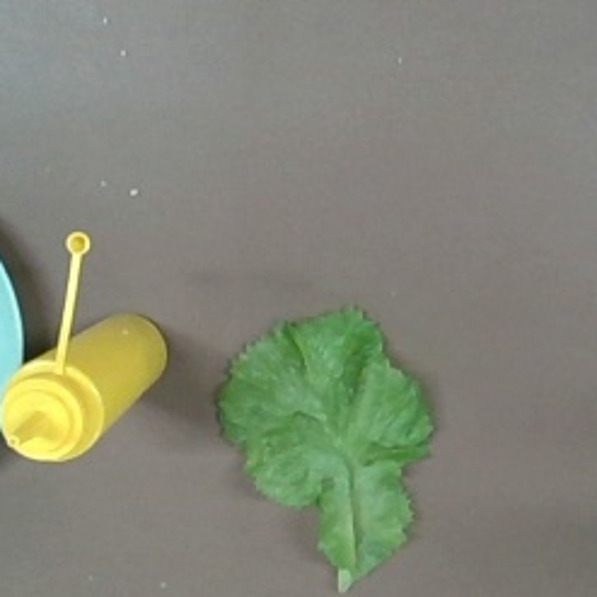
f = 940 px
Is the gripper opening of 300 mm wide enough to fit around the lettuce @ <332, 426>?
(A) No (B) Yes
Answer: (B) Yes
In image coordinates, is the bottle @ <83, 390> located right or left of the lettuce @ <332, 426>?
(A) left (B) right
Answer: (A) left
